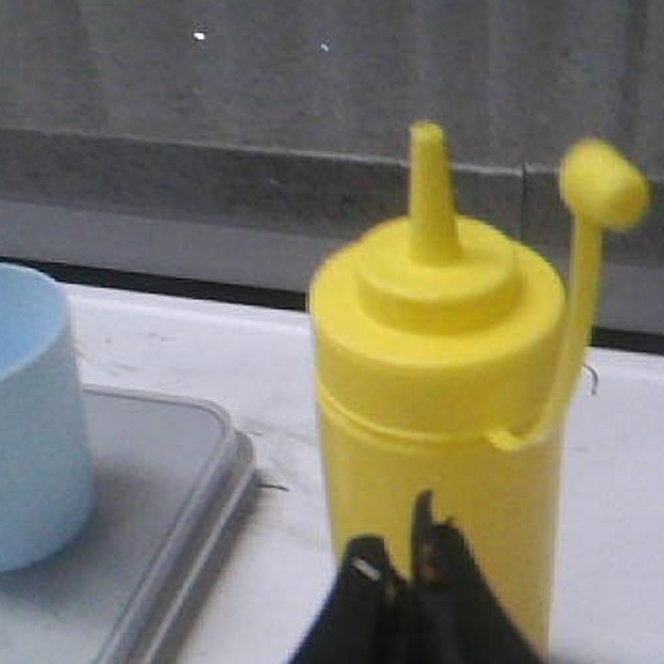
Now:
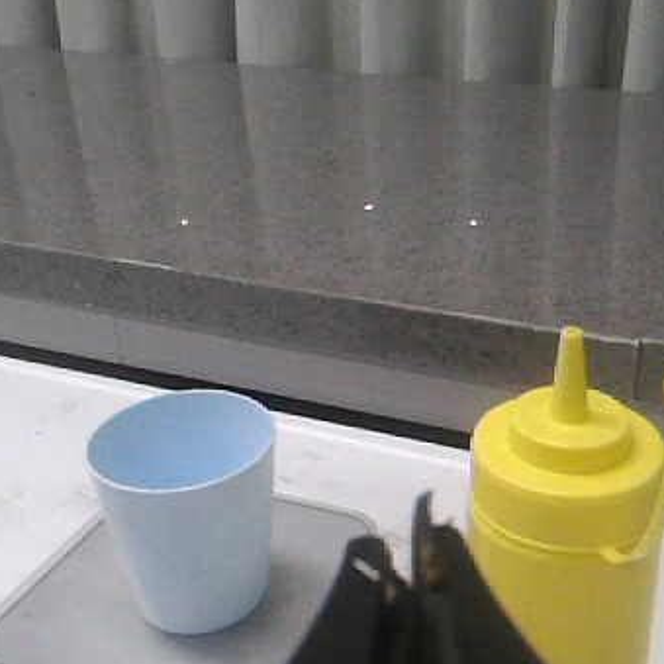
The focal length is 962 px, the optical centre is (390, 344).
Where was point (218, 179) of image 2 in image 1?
[17, 13]
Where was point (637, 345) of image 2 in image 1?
[521, 175]
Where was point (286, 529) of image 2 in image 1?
[120, 431]
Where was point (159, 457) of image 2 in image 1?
out of view
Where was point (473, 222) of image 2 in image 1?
[323, 46]
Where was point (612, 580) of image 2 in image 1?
[506, 471]
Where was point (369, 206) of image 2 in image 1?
[199, 35]
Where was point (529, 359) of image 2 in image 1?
[398, 201]
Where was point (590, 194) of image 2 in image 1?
[458, 9]
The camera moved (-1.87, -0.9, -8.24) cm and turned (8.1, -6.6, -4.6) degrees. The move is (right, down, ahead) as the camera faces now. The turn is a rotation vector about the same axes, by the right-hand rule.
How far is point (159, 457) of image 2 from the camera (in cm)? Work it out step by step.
Same point in image 1: out of view, so can't triangulate
Depth by eye ≈ 41.5 cm
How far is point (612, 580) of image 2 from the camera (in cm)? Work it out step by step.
Same point in image 1: (506, 471)
Lens distortion: small
Without the rotation = (506, 471) rotated by (-8.1, 6.6, 4.6) degrees = (609, 631)
Parallax in y = 631 − 580 = 51 px
Pixels from centre = 631 − 344 = 287 px
Depth = (focal length × move down − pixels from centre × move ahead) ÷ parallax = (962 × (-0.9) − 287 × (-8.24)) ÷ 51 = (-865.8 − (-2364.88)) ÷ 51 = 1499.08 ÷ 51 = 29.4 cm
